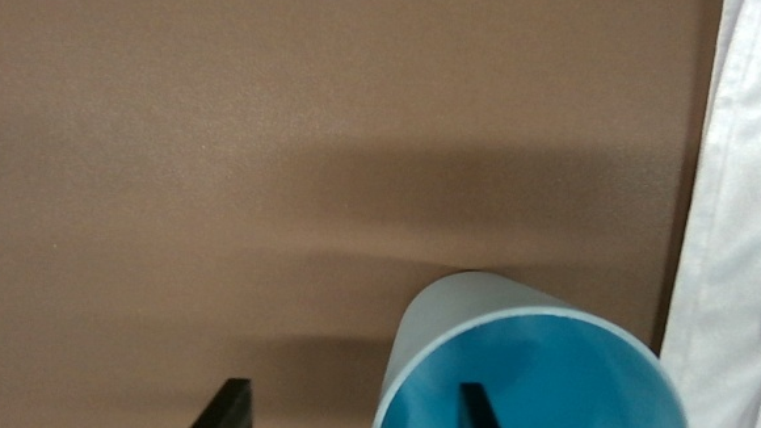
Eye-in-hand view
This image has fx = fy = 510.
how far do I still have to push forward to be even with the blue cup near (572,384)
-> 8 mm.
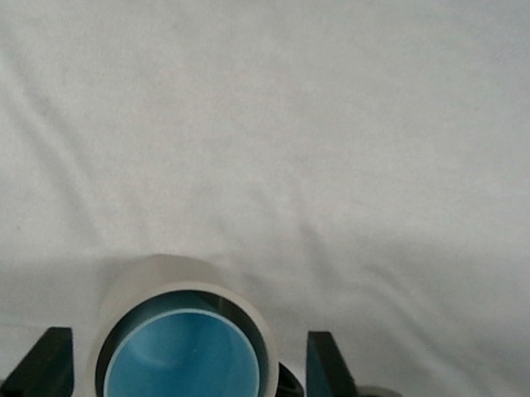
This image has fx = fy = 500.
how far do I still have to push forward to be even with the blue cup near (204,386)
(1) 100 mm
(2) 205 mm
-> (1) 100 mm
